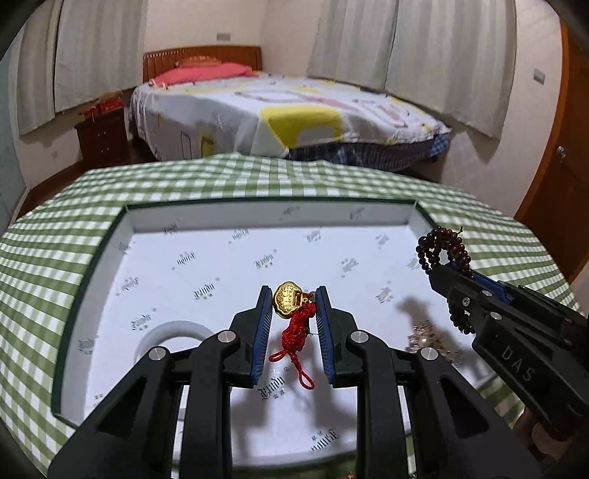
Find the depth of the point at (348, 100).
75.9 cm
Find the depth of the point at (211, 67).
143.2 cm
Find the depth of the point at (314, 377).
12.6 cm
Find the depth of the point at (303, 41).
158.0 cm
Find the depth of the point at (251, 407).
10.7 cm
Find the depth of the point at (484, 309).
8.5 cm
